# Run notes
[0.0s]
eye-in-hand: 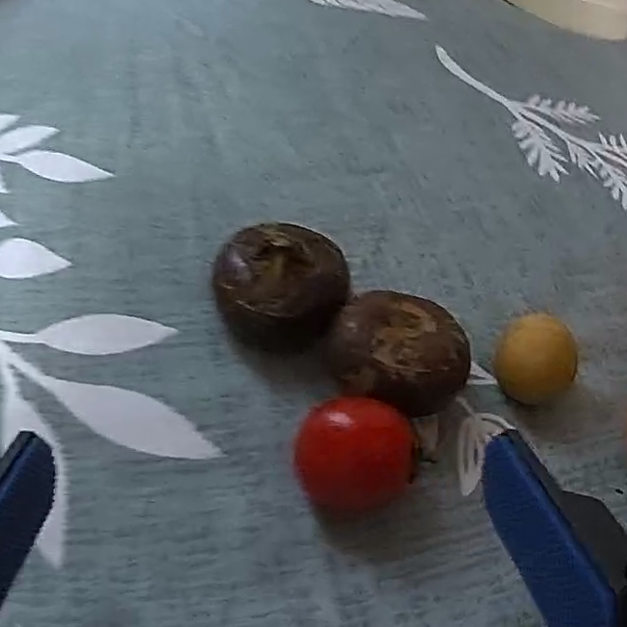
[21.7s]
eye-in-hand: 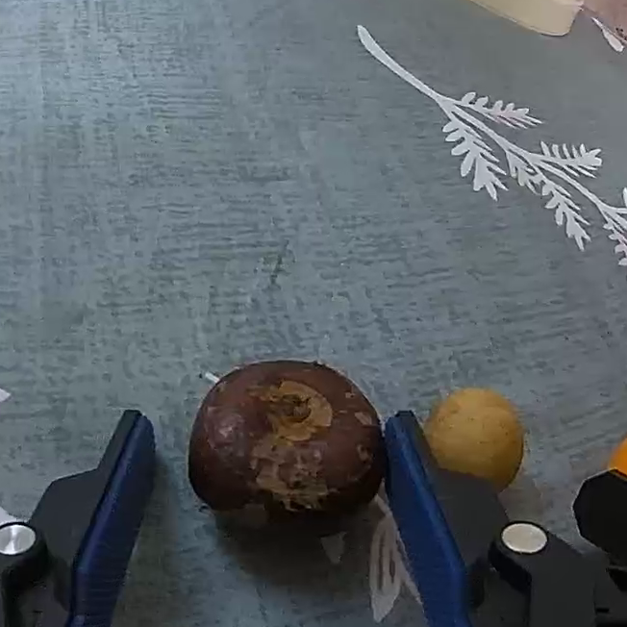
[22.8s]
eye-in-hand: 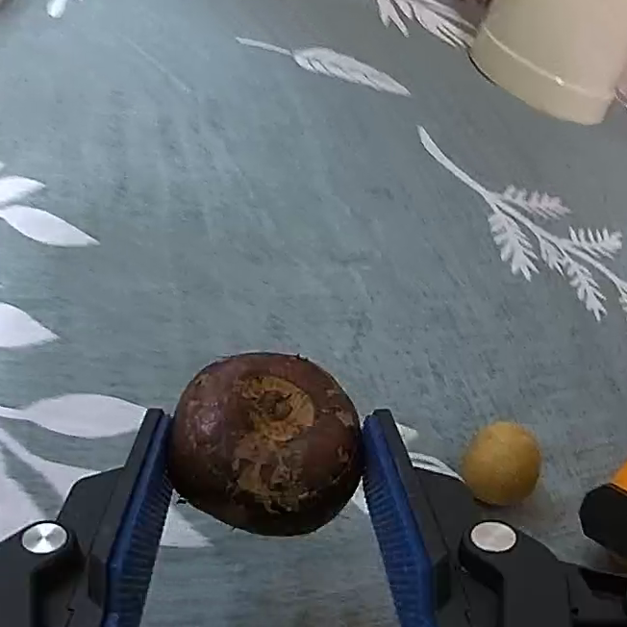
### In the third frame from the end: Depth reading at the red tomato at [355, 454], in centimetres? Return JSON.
{"estimate_cm": 12.9}

